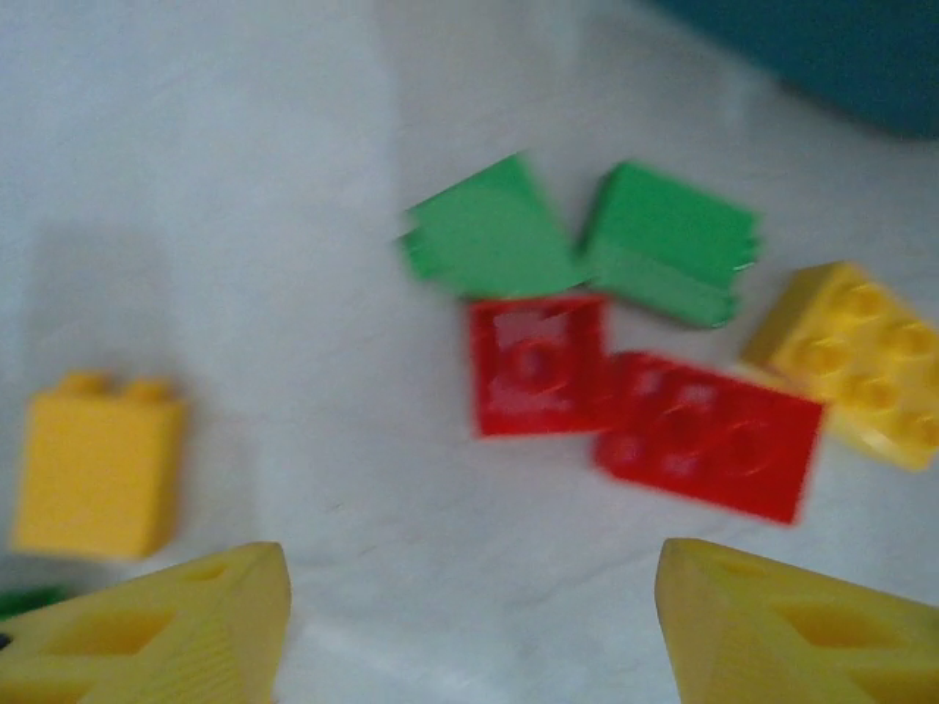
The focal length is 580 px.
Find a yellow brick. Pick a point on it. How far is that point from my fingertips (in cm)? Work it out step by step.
Where the fingertips would meet: at (471, 571), depth ≈ 9.3 cm
Yellow brick: at (99, 492), depth ≈ 13.7 cm
Ahead = object depth - fingertip depth = 13.7 - 9.3 = 4.4 cm
Right of the fingertips ≈ -8.8 cm
Down from the fingertips ≈ -0.2 cm
Straight-line distance = √(ahead² + right² + down²) = √(4.4² + (-8.8)² + (-0.2)²) = 9.8 cm
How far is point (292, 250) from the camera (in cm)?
15.3
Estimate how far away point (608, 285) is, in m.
0.14
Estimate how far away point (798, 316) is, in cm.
14.3
